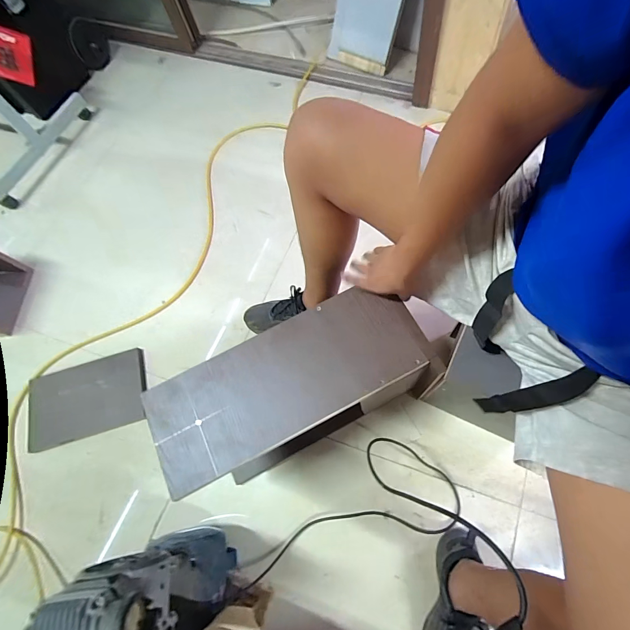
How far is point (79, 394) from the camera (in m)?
0.897
